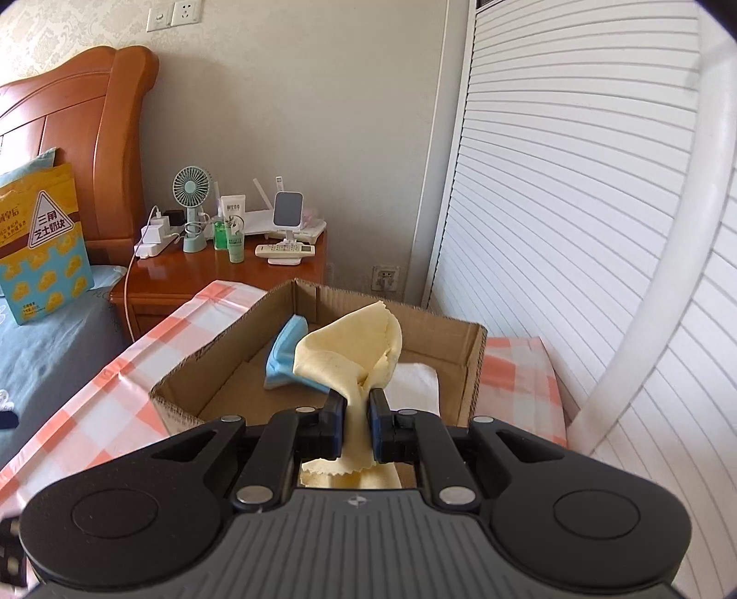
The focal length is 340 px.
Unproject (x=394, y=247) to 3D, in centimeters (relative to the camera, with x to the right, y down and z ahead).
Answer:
(12.1, -21.8, 106.7)

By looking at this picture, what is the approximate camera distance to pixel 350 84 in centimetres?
77.8

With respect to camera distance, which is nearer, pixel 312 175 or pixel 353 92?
pixel 353 92

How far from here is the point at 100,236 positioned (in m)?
0.718

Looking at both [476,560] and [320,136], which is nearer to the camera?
[476,560]

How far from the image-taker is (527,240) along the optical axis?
534mm

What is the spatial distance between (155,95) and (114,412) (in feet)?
2.945

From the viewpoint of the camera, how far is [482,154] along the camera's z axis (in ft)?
2.266

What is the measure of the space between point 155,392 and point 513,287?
0.582 m

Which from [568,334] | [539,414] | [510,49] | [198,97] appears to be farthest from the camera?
[198,97]

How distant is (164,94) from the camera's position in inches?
28.15

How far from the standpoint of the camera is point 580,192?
38.4 centimetres

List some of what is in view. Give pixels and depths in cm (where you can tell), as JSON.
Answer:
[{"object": "yellow cloth", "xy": [350, 355], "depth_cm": 14.9}, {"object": "yellow-and-blue snack bag", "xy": [42, 249]}, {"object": "box", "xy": [475, 369], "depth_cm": 32.6}]

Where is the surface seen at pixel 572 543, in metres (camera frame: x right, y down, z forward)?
(0.035, 0.037, 0.038)

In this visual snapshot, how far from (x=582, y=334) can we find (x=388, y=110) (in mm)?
766

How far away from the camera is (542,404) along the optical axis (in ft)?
1.228

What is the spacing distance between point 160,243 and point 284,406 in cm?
65.3

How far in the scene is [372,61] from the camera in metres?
0.743
